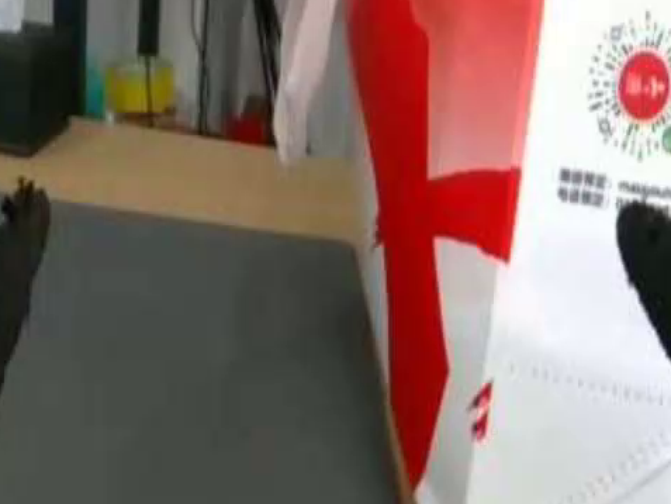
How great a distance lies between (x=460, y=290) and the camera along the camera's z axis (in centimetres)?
31.5

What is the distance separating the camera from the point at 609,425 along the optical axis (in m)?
0.313

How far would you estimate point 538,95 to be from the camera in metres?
0.287

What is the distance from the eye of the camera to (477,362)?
0.313 metres

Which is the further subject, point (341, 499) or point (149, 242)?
point (149, 242)

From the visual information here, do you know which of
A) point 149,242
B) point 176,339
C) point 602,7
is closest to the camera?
point 602,7

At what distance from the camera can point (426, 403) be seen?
0.342m

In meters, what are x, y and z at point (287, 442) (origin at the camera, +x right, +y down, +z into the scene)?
(-0.030, 0.086, 0.418)

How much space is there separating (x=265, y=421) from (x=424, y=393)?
12.7cm

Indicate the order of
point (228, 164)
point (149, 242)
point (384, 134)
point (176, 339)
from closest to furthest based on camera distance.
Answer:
point (384, 134) → point (176, 339) → point (149, 242) → point (228, 164)

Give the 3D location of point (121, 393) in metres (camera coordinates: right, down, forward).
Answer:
(-0.136, 0.067, 0.426)

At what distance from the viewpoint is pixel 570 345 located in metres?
0.305

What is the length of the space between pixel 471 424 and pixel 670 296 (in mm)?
217

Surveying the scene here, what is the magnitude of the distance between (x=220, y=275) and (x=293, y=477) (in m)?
0.206

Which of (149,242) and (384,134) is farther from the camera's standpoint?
(149,242)

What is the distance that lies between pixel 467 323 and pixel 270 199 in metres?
0.427

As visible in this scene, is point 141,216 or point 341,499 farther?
point 141,216

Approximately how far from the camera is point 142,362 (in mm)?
456

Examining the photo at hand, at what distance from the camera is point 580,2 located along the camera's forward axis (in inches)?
11.09

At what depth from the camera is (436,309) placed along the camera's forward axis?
12.84 inches

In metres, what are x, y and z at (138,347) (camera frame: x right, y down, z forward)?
(-0.137, 0.049, 0.467)

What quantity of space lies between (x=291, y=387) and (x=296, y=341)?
48 millimetres

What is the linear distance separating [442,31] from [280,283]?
0.965 feet
